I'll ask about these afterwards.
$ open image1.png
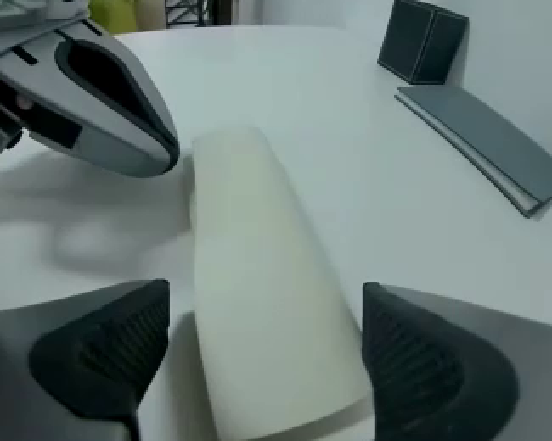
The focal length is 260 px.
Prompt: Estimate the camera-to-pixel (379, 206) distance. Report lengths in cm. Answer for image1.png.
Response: 19.9 cm

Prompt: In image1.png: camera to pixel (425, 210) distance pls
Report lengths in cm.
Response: 20.0 cm

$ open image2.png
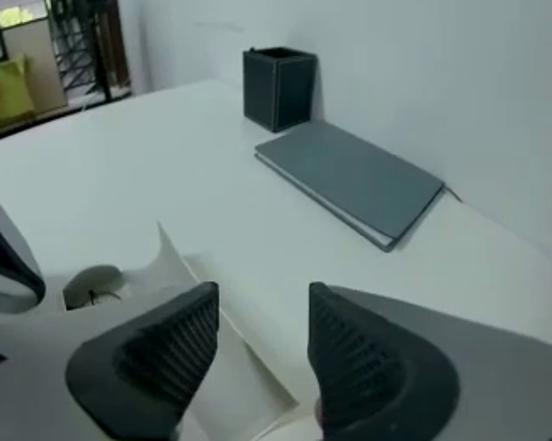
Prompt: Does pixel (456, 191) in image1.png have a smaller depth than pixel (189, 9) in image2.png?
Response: yes

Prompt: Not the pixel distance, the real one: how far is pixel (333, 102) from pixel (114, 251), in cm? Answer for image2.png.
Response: 39.3 cm

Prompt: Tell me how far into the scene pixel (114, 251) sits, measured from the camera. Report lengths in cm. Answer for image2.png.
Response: 24.5 cm

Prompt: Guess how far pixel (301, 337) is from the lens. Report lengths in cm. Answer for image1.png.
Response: 11.3 cm

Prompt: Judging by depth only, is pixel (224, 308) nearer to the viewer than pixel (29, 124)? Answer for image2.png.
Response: yes

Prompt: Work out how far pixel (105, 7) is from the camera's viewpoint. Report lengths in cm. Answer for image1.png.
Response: 143.4 cm

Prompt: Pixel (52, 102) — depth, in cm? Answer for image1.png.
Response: 8.3 cm

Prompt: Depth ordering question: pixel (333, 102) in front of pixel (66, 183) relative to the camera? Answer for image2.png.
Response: no

